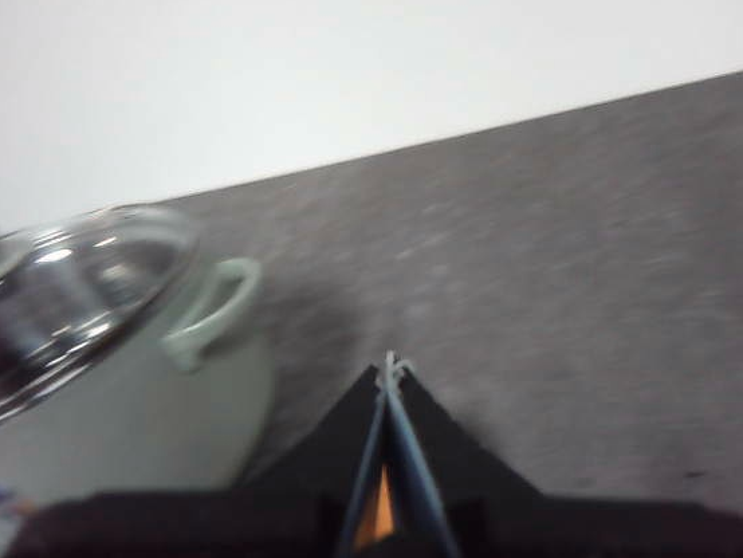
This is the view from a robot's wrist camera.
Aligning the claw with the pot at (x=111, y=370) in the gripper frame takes 5.3 in left and 3.2 in down.
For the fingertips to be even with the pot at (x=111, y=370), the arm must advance 5.4 in.
